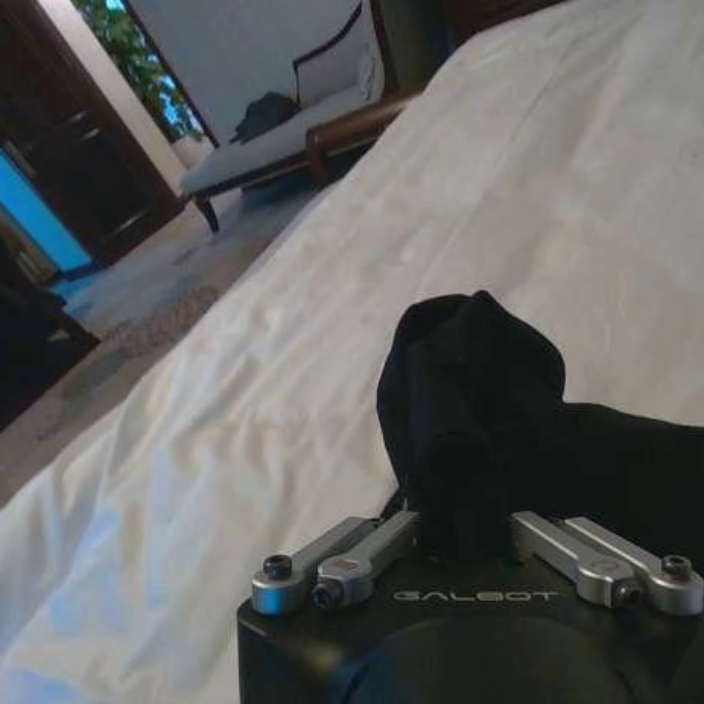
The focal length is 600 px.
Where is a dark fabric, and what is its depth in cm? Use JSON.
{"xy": [272, 110], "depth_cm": 360.3}
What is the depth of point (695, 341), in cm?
37.3
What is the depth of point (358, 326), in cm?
54.6
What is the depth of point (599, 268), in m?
0.462
